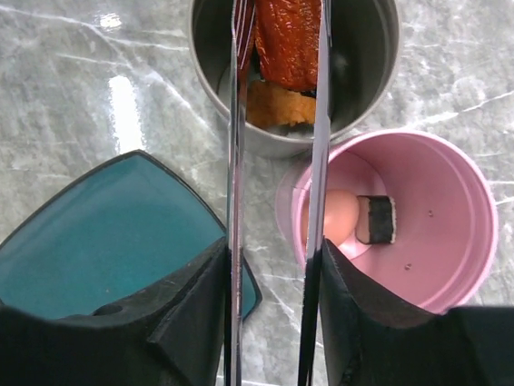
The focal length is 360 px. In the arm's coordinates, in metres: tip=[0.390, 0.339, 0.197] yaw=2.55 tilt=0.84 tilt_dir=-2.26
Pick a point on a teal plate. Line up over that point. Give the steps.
Teal plate: at (127, 223)
Spot straight below the gripper: (262, 213)
Error right in the picture ≈ -0.115 m
Error up in the picture ≈ -0.008 m
Picture right, in the arm's axes = (cos(yaw), sin(yaw)) = (cos(2.55), sin(2.55)) = (-0.830, 0.558)
Picture up, in the arm's axes = (-sin(yaw), cos(yaw)) = (-0.558, -0.830)
Move = error right × picture right + error up × picture up = -0.115 × (-0.830, 0.558) + (-0.008) × (-0.558, -0.830) = (0.100, -0.058) m
Goal = tip + move = (0.390, 0.339) + (0.100, -0.058) = (0.490, 0.281) m
Distance to move = √(0.100² + (-0.058)²) = 0.116 m
Already lined up (within 0.02 m)? 0.116 ≥ 0.02, so no
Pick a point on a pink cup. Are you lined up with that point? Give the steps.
Pink cup: at (436, 264)
Spot straight below the gripper: (262, 213)
Error right in the picture ≈ 0.107 m
Error up in the picture ≈ -0.025 m
Picture right, in the arm's axes = (cos(yaw), sin(yaw)) = (cos(2.55), sin(2.55)) = (-0.830, 0.558)
Picture up, in the arm's axes = (-sin(yaw), cos(yaw)) = (-0.558, -0.830)
Move = error right × picture right + error up × picture up = 0.107 × (-0.830, 0.558) + (-0.025) × (-0.558, -0.830) = (-0.075, 0.080) m
Goal = tip + move = (0.390, 0.339) + (-0.075, 0.080) = (0.315, 0.419) m
Distance to move = √((-0.075)² + 0.080²) = 0.110 m
Lined up (within 0.02 m)? 0.110 ≥ 0.02, so no
